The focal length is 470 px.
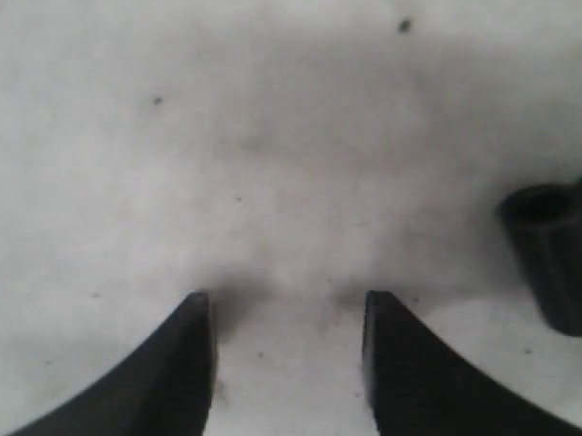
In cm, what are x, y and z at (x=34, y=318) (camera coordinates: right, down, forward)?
(-6.7, 2.6, 12.6)

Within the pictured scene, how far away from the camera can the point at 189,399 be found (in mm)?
92

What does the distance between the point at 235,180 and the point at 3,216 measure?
55 mm

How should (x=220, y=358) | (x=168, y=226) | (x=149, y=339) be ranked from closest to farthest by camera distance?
(x=149, y=339)
(x=168, y=226)
(x=220, y=358)

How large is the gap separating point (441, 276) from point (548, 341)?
0.040 m

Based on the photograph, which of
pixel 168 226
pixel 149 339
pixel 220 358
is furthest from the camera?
pixel 220 358

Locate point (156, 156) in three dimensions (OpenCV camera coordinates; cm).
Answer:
(-3.0, -1.4, 10.5)

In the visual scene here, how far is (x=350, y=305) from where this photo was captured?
12.8cm

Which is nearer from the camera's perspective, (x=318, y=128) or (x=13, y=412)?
(x=318, y=128)

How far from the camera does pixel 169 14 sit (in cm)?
9.1

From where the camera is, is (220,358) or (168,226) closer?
(168,226)

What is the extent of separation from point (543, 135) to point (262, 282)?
2.93 inches

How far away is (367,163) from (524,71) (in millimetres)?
37

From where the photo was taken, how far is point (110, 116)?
10.1cm

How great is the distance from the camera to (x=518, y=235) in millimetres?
107

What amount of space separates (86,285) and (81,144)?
0.125 ft

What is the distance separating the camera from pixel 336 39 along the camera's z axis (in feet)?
0.310

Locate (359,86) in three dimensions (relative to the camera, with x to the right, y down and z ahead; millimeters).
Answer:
(15, -28, 99)

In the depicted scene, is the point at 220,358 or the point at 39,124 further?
the point at 220,358

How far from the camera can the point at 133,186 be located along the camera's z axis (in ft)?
0.357

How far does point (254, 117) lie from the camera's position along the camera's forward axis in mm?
102

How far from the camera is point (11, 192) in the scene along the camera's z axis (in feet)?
0.356

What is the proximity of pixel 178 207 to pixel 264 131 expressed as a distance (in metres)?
0.028
